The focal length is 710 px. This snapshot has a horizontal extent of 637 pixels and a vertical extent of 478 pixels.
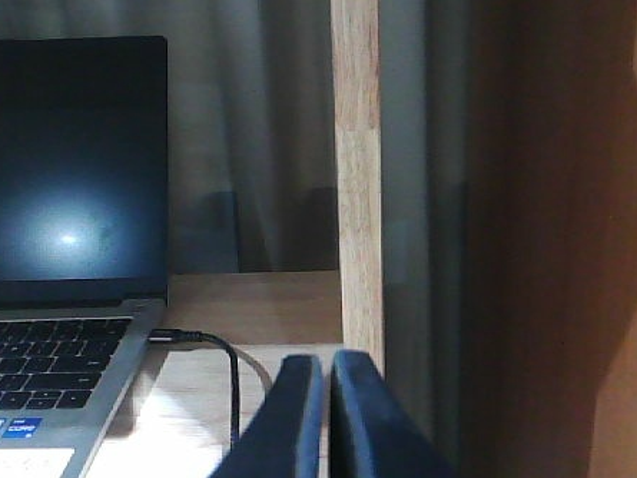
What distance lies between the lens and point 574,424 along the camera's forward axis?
0.56 metres

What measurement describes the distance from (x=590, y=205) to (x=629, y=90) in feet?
0.32

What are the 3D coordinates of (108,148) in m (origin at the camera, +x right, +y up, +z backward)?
(-0.167, 0.072, -0.563)

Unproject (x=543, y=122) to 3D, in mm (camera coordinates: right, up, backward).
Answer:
(186, 97, -585)

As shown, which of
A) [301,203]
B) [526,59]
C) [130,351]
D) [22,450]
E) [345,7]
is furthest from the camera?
[301,203]

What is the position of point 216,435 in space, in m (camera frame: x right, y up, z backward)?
(-0.060, -0.116, -0.418)

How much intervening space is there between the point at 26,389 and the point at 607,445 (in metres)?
0.39

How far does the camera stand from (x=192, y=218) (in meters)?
0.71

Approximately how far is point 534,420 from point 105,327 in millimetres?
408

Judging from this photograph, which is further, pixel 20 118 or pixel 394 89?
pixel 394 89

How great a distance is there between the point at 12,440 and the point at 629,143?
0.41 m

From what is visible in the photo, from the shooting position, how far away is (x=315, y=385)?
0.337 ft

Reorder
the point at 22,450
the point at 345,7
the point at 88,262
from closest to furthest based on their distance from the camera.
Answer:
the point at 345,7 < the point at 22,450 < the point at 88,262

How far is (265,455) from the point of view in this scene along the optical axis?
0.08 meters

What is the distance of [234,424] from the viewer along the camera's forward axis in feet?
1.37

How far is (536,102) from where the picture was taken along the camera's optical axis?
609 mm

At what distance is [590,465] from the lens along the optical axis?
528 mm

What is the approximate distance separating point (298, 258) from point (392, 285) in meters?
0.12

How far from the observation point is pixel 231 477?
0.08 m

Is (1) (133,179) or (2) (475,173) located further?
(2) (475,173)

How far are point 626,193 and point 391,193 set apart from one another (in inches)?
12.63

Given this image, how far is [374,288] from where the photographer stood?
0.30m
